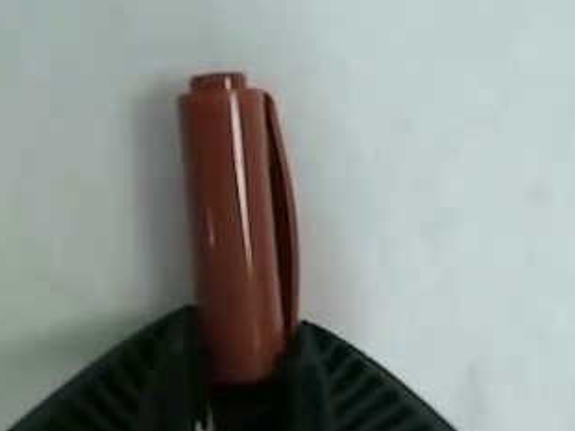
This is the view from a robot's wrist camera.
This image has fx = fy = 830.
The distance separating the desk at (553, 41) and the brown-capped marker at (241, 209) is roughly 66 mm.
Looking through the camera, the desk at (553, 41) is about 146 mm away.
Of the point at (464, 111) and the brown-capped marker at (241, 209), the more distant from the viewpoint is the point at (464, 111).
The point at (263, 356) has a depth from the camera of 126 mm.
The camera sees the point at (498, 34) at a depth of 145 mm.
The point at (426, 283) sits 150 mm from the camera.
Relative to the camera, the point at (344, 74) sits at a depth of 143 mm.
